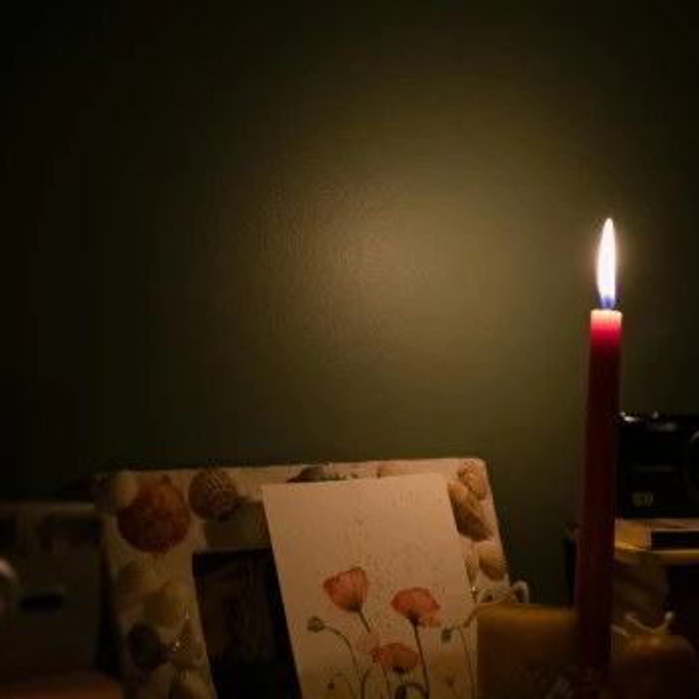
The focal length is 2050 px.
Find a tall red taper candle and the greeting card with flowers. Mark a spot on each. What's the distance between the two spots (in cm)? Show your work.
Tall red taper candle: at (597, 481), depth ≈ 87.2 cm
Greeting card with flowers: at (375, 599), depth ≈ 92.9 cm
Difference across the image ≈ 11.0 cm
Depth difference = 92.9 − 87.2 = 5.7 cm
Straight-line distance = √(difference across the image² + depth difference²) = √(11.0² + 5.7²) = 12.4 cm
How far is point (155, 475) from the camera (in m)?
0.904
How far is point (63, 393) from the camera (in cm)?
90.1
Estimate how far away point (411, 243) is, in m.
0.979
